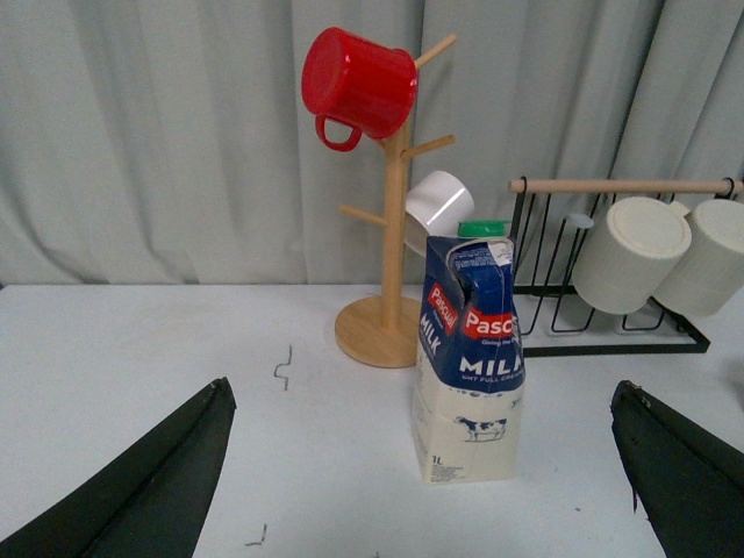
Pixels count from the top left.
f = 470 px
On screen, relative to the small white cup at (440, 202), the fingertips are lower.
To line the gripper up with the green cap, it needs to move 5.5 centimetres to the right.
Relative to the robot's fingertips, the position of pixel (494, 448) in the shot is lower.
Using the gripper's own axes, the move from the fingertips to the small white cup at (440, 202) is 6.0 centimetres to the right, 9.0 centimetres down and 36.5 centimetres forward.
